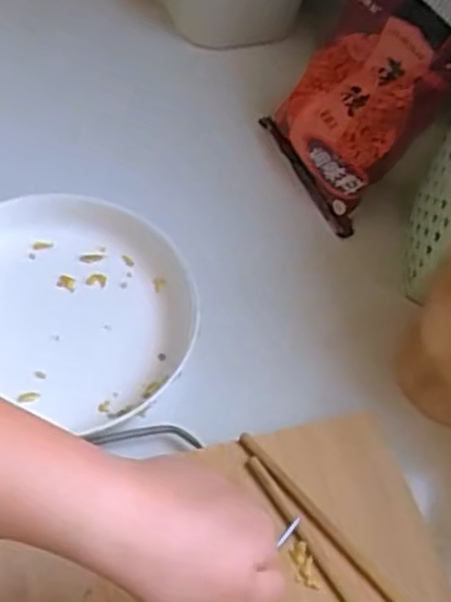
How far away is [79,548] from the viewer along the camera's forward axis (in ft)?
1.008

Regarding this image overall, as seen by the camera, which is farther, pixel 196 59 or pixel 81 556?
pixel 196 59

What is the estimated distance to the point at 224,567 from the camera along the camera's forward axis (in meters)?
0.327

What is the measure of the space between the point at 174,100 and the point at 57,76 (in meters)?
0.154

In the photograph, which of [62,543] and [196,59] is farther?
[196,59]

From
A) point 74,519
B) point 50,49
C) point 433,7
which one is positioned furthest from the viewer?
point 50,49

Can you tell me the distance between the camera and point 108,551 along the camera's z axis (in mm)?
310

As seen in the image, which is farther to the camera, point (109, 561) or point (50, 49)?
point (50, 49)

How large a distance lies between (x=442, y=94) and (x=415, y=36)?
0.167 feet

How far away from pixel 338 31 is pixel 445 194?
175 mm

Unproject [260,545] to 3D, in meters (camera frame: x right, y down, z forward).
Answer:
(0.017, 0.114, 0.352)

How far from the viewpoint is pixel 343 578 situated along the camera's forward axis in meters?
0.463

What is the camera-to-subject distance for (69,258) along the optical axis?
58.0 centimetres

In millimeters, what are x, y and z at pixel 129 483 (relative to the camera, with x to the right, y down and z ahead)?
(-42, 79, 325)

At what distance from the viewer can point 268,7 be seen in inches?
27.44

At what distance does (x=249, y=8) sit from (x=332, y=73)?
13.1 centimetres

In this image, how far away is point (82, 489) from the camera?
30.8 centimetres

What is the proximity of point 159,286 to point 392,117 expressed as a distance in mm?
231

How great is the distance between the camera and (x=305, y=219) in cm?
69.6

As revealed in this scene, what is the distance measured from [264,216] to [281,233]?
3.5 cm

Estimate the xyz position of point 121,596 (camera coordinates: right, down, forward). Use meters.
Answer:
(-0.062, 0.174, 0.445)

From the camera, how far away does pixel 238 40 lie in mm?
738

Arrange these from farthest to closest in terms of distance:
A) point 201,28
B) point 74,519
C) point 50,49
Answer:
point 50,49, point 201,28, point 74,519
